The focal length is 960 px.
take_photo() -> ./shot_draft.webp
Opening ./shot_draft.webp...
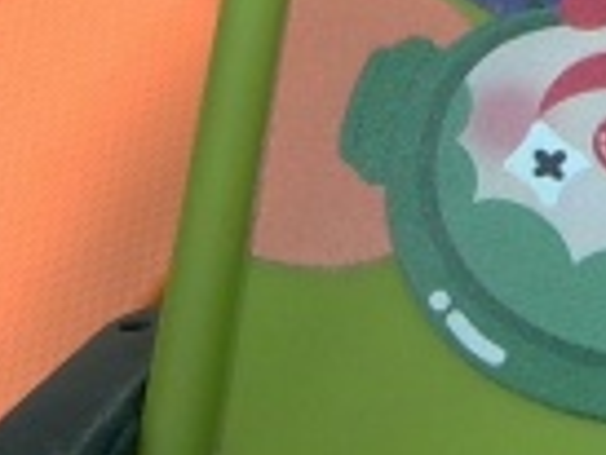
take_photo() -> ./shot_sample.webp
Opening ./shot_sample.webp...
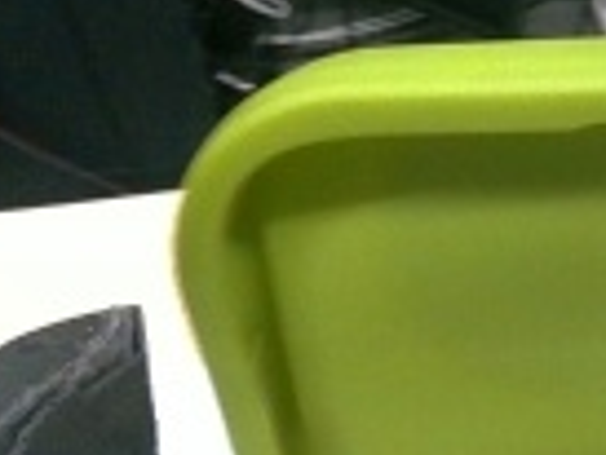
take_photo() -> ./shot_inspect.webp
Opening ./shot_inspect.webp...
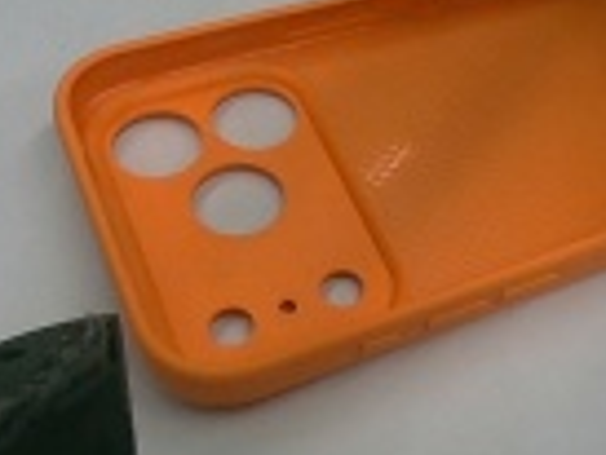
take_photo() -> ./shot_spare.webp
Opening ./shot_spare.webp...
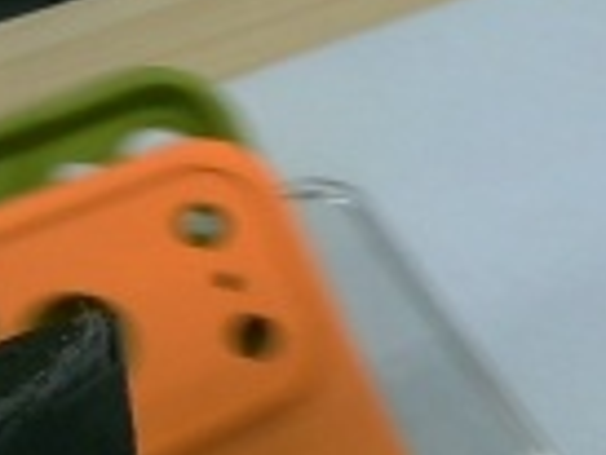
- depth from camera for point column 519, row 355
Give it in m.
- 0.248 meters.
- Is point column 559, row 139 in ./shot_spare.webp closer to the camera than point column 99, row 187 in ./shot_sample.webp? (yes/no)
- Yes.
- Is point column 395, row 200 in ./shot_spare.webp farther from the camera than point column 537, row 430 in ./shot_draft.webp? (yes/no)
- Yes.
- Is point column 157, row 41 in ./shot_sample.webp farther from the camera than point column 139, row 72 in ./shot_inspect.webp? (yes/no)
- Yes.
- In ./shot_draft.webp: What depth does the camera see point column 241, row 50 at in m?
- 0.081 meters.
